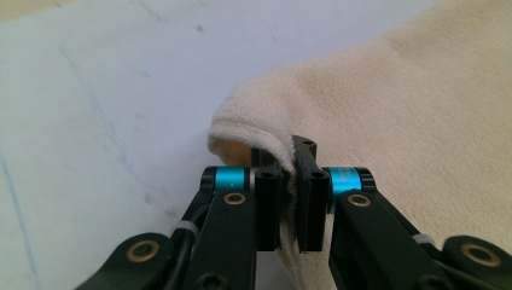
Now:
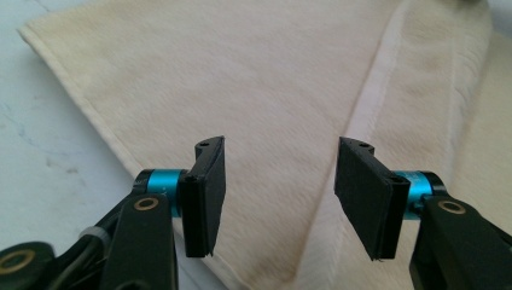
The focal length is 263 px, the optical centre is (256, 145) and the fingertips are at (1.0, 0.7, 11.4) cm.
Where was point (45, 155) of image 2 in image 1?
[144, 189]
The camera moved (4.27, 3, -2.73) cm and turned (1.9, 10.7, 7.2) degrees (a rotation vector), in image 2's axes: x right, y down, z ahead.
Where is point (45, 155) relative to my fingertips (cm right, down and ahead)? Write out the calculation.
Same point in image 1: (144, 189)
Lens distortion: small
Without the rotation = (144, 189) rotated by (-1.9, -10.7, -7.2) degrees = (87, 222)
Parallax in y = 222 - 155 = 67 px
Pixels from centre = 222 - 145 = 77 px
Depth = (focal length * move down - pixels from centre * move ahead) / parallax = (263 * 3 - 77 * (-2.73)) / 67 = (789 - (-210.21)) / 67 = 999.21 / 67 = 14.9 cm
Right of the camera = (x - centre x) * depth / focal length = (45 - 256) * 14.9 / 263 = -12.0 cm
Down from the camera = (y - centre y) * depth / focal length = (155 - 145) * 14.9 / 263 = 0.6 cm
From the fingertips = (right, down, depth) - fingertips = (-12.0, 0.6, 14.9) - (1.0, 0.7, 11.4) = (-13.0, -0.1, 3.5) cm
Is that point where the fingertips would close? no
